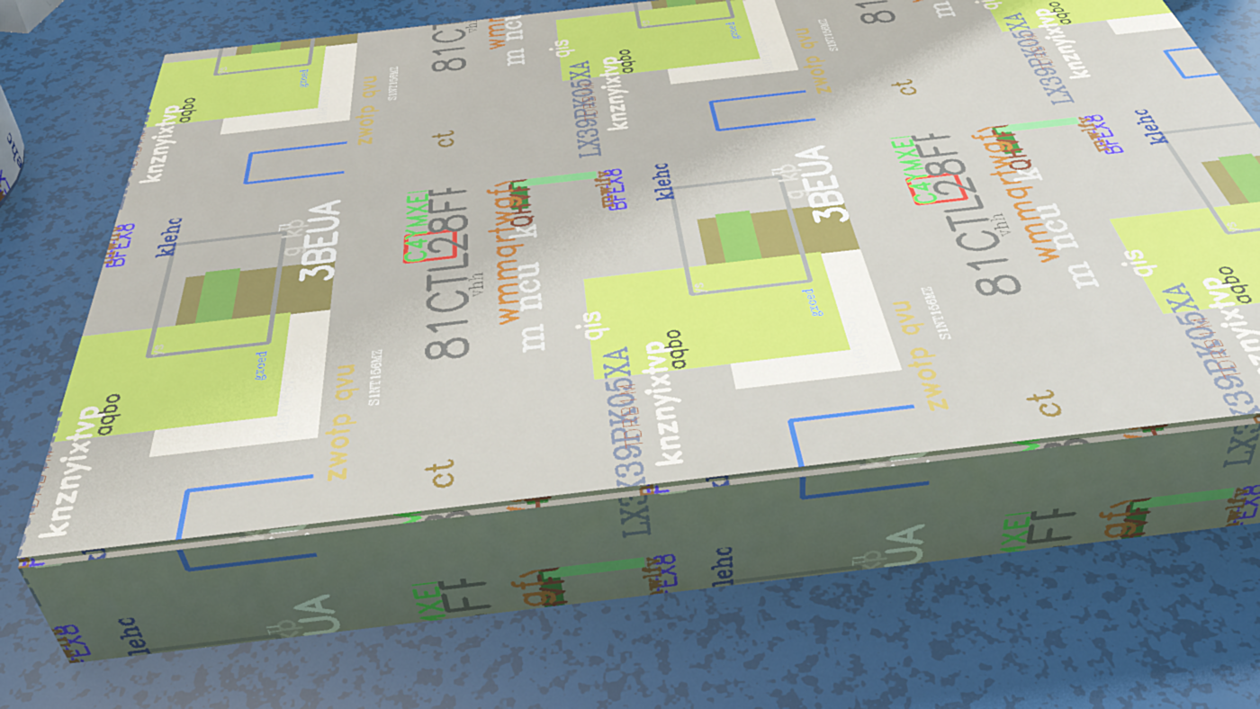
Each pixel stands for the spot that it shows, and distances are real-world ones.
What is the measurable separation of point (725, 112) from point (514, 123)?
0.039 m

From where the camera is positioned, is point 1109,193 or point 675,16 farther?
point 675,16

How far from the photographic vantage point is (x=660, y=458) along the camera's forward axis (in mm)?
203

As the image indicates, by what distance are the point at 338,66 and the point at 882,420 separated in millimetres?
143

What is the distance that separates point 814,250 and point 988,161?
0.127 feet

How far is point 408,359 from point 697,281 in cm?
4.7

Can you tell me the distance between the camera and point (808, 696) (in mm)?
199

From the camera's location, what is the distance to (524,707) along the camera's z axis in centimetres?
20.1

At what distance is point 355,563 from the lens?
0.667 ft

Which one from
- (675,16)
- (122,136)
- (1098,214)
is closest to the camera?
(1098,214)

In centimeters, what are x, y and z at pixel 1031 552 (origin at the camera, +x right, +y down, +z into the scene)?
(5.9, 2.9, 21.4)

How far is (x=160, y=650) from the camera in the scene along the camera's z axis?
0.212 m

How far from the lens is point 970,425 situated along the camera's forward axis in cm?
20.3

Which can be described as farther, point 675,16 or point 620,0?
point 620,0

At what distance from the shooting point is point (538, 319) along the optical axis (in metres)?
0.227

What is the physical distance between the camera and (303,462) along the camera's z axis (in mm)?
207

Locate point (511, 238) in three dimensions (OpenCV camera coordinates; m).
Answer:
(-0.020, -0.019, 0.243)

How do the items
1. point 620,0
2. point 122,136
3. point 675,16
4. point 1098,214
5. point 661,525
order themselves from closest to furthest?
point 661,525 < point 1098,214 < point 675,16 < point 122,136 < point 620,0

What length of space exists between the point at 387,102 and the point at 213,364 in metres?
0.076

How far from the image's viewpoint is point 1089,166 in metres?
0.247

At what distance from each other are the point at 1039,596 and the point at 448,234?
0.111 m

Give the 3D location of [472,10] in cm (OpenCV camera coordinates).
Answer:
(-3.8, -8.3, 35.1)

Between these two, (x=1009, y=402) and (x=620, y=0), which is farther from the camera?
(x=620, y=0)
